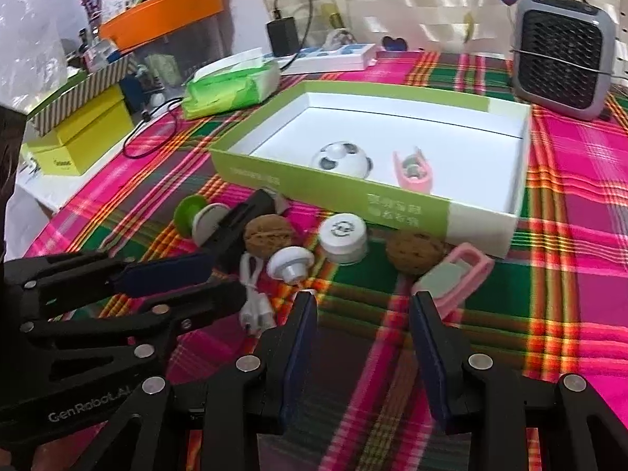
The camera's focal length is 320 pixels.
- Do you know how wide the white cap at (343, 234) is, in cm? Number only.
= 2.7
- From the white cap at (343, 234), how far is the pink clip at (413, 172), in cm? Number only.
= 7.6
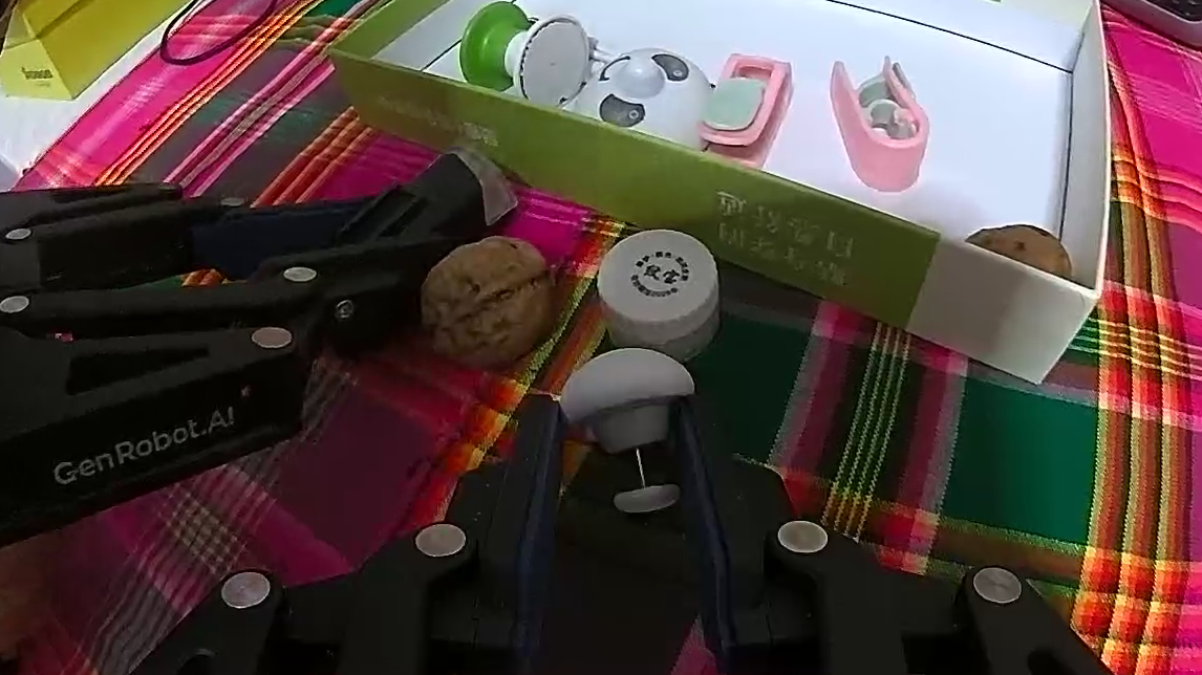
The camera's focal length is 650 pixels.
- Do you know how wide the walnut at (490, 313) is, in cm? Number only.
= 3.0
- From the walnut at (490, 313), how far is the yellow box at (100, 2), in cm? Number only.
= 46.8
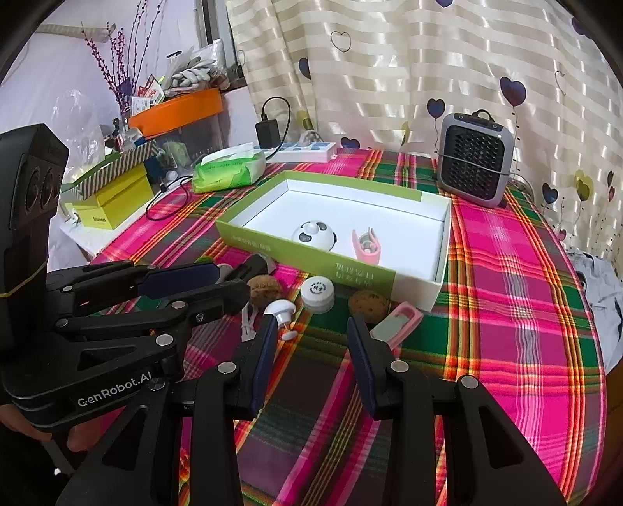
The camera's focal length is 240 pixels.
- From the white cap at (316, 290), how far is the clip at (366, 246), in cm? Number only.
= 7.9
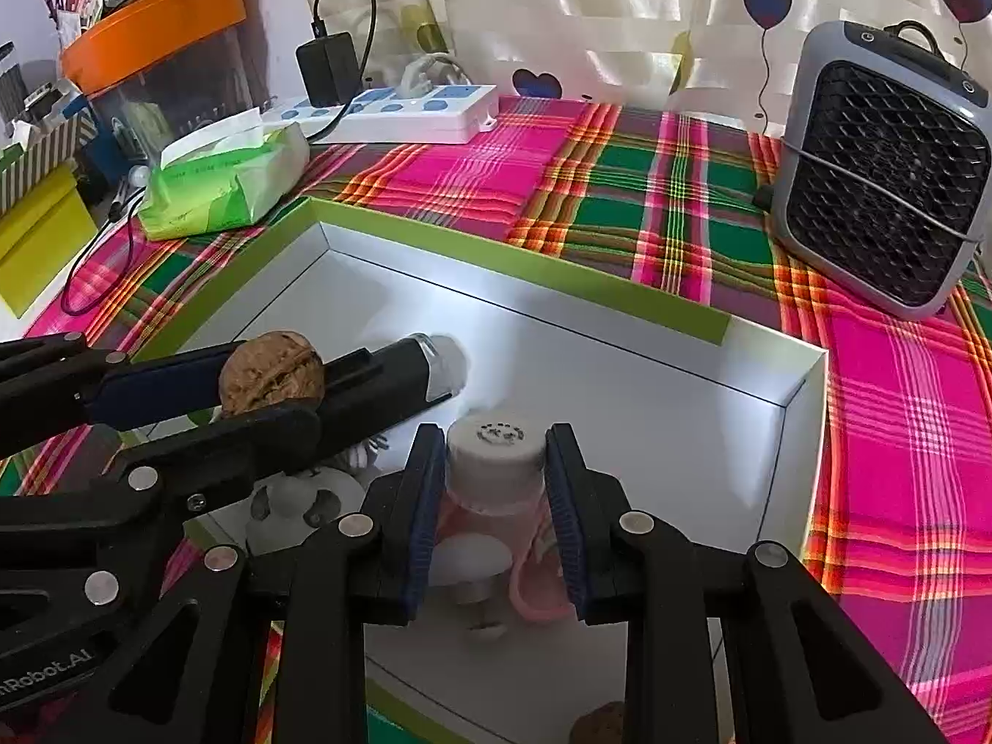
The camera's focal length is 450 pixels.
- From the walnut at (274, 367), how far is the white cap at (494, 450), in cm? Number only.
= 6.0
